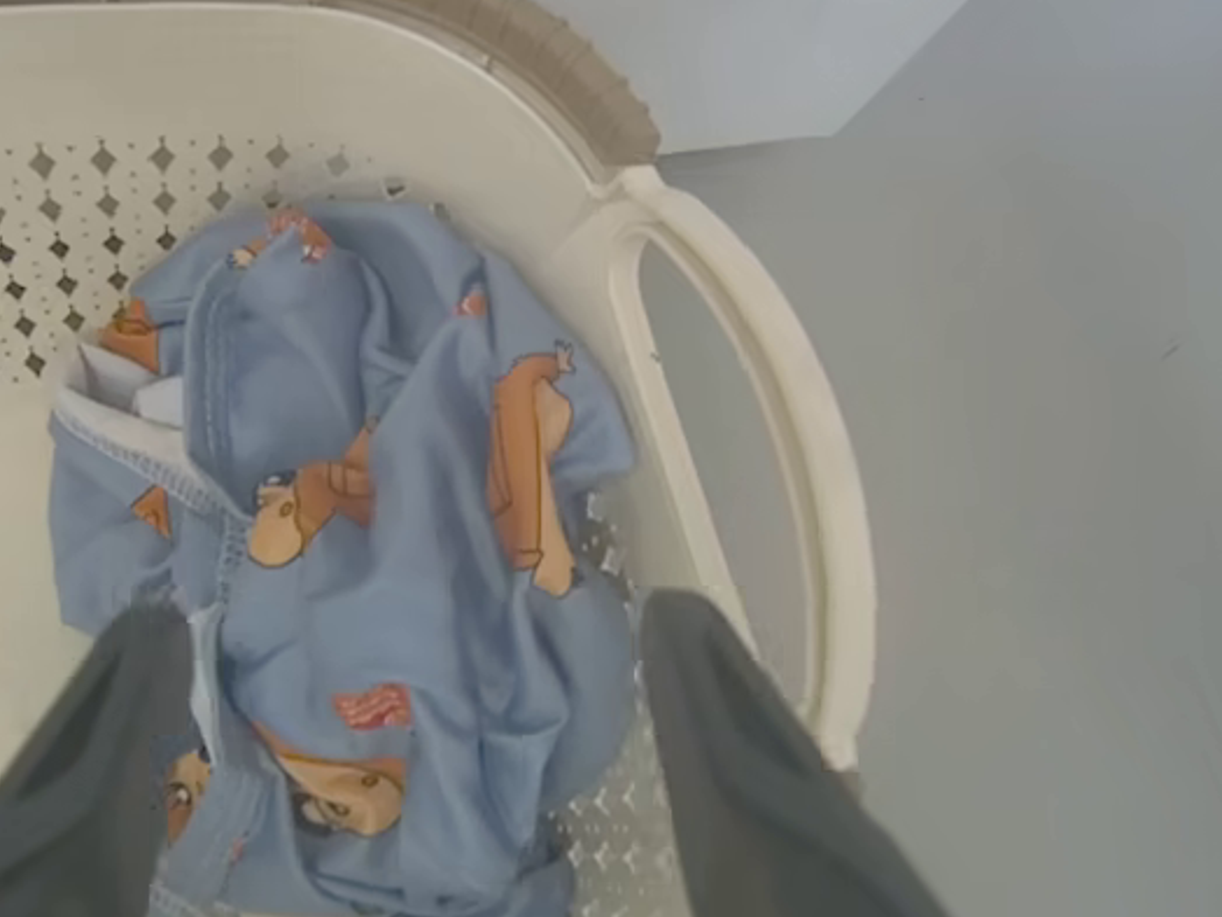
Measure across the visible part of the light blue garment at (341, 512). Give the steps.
Physical size ≈ 14.8 cm
Edges: (341, 206), (341, 913)
Apparent size = 913 − 206 = 707 px
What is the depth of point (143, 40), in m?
0.222
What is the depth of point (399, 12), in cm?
22.1
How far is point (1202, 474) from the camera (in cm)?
38.2
